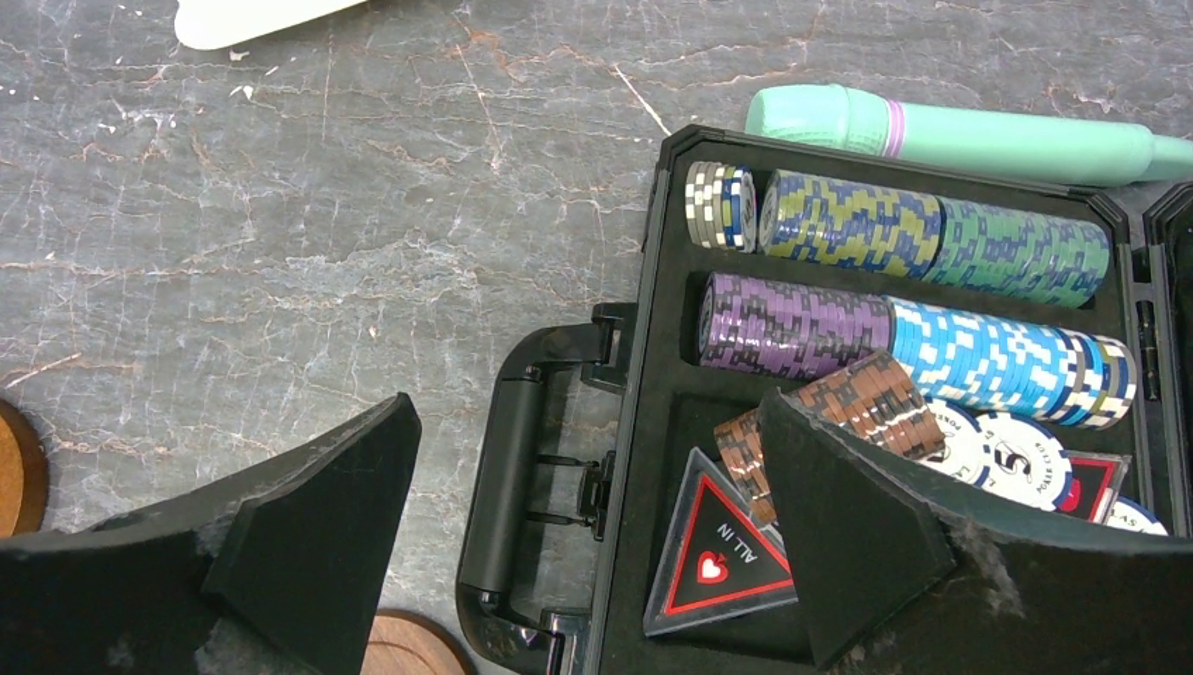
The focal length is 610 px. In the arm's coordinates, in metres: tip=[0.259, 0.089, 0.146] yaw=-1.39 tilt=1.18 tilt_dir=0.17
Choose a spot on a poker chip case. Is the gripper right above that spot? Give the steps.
Poker chip case: pixel (632, 350)
Spot straight below the gripper: (582, 458)
Offset right in the picture ≈ 0.019 m
Offset up in the picture ≈ 0.038 m
Picture right, in the arm's axes = (cos(yaw), sin(yaw)) = (cos(-1.39), sin(-1.39)) = (0.180, -0.984)
Picture up, in the arm's axes = (-sin(yaw), cos(yaw)) = (0.984, 0.180)
Move = offset right × picture right + offset up × picture up = 0.019 × (0.180, -0.984) + 0.038 × (0.984, 0.180) = (0.041, -0.012) m
Goal = tip + move = (0.259, 0.089) + (0.041, -0.012) = (0.300, 0.077) m
Distance to move = √(0.041² + (-0.012)²) = 0.043 m
Lined up (within 0.02 m)? 0.043 ≥ 0.02, so no
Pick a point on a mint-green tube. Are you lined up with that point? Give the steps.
Mint-green tube: pixel (975, 141)
Spot straight below the gripper: (582, 458)
Offset right in the picture ≈ 0.192 m
Offset up in the picture ≈ 0.152 m
Picture right, in the arm's axes = (cos(yaw), sin(yaw)) = (cos(-1.39), sin(-1.39)) = (0.180, -0.984)
Picture up, in the arm's axes = (-sin(yaw), cos(yaw)) = (0.984, 0.180)
Move = offset right × picture right + offset up × picture up = 0.192 × (0.180, -0.984) + 0.152 × (0.984, 0.180) = (0.184, -0.162) m
Goal = tip + move = (0.259, 0.089) + (0.184, -0.162) = (0.443, -0.073) m
Distance to move = √(0.184² + (-0.162)²) = 0.245 m
Lined up (within 0.02 m)? 0.245 ≥ 0.02, so no
